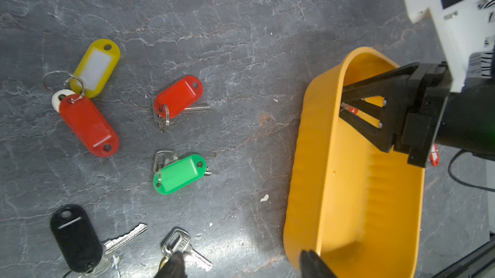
1. How much does the black-tagged key at (80,245) measure along its longest side? Report lengths in mm. Just the number.
50
2. Before I go further, how long is the yellow tag at (101,57)? Report lengths in mm. Just the number.
41
